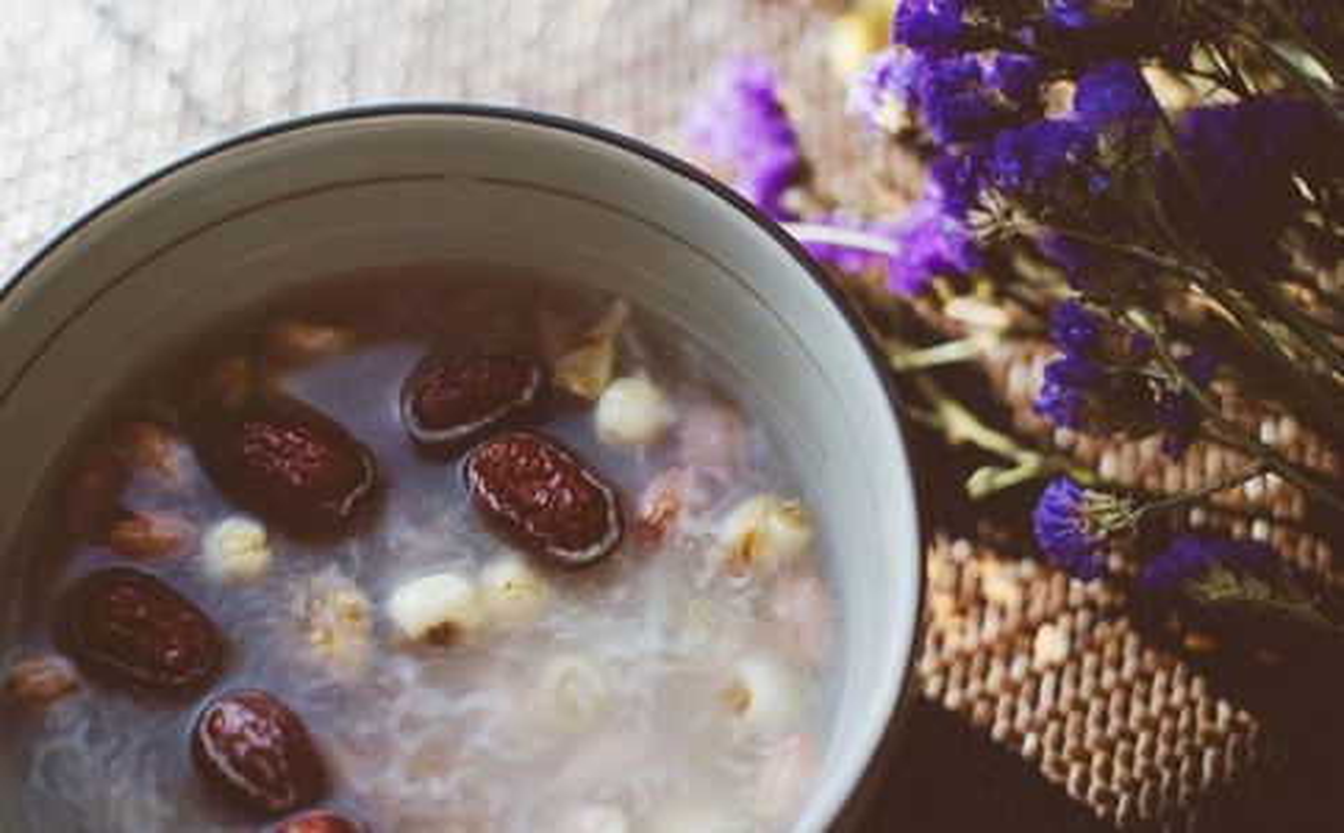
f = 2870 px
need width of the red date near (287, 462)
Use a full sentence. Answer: Side to side, the width of the red date near (287, 462) is about 1.7 cm.
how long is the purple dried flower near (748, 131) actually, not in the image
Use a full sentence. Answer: Lengthwise, the purple dried flower near (748, 131) comes in at around 2.9 cm.
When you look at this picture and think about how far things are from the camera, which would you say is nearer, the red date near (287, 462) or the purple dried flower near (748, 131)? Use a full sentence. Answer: In the comparison between the red date near (287, 462) and the purple dried flower near (748, 131), the closer to the camera is the red date.
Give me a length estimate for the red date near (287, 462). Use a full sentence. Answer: The longest measurement of the red date near (287, 462) is around 2.8 cm.
